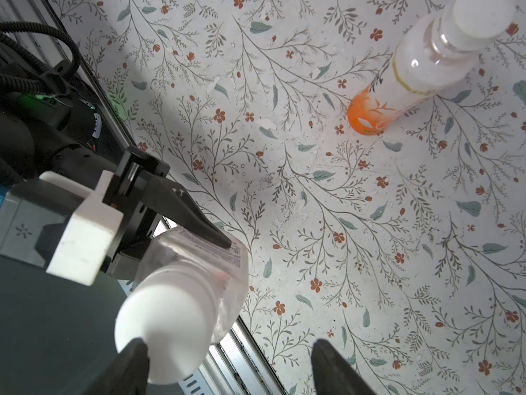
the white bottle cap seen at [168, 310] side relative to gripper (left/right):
left
